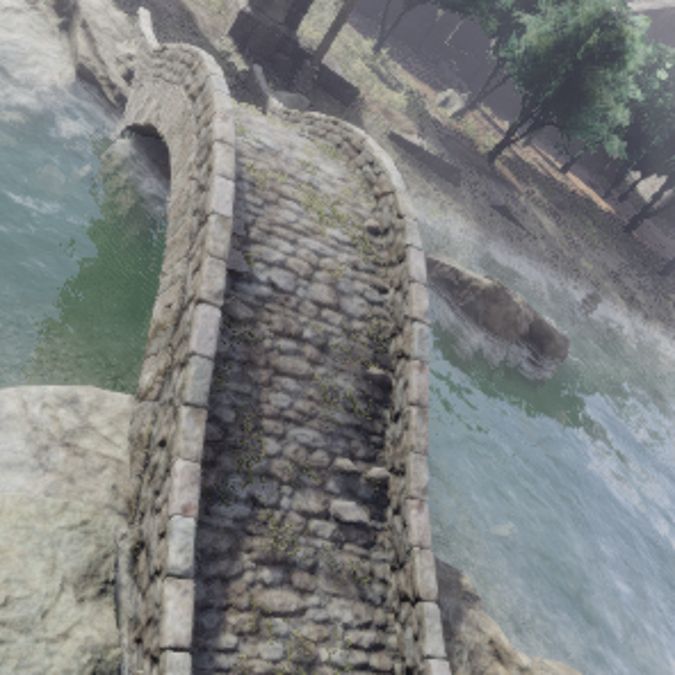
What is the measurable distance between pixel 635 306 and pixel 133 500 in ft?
104

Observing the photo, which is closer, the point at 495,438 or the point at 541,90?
the point at 495,438

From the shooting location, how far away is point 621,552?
70.1 ft

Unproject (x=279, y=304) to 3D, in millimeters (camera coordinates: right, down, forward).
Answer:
(-960, -519, 11317)

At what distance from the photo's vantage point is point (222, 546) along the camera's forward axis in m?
9.40

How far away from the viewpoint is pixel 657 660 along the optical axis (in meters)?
19.4

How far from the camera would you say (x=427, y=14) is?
44.3 meters

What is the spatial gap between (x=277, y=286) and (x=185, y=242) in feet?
5.20

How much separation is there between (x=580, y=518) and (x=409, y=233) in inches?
462

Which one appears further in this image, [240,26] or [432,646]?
[240,26]

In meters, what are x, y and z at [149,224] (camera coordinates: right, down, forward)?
(-4.44, -2.64, 16.56)

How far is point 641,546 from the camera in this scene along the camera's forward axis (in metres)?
22.5

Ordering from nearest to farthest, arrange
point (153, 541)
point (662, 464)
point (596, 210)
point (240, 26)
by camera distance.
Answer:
point (153, 541), point (240, 26), point (662, 464), point (596, 210)

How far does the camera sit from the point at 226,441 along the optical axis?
1004cm

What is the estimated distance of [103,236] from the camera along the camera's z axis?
16159mm

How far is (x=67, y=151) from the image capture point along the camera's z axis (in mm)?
17112

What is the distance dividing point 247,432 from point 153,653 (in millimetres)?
3227

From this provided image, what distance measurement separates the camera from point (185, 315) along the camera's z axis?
1013 cm

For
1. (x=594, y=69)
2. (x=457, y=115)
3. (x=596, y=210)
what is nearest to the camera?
(x=594, y=69)

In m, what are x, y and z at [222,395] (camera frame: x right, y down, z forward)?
(-1.67, 0.82, 10.19)

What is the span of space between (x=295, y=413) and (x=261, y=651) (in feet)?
10.9

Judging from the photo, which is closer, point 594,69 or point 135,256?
point 135,256

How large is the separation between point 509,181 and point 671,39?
23847 millimetres
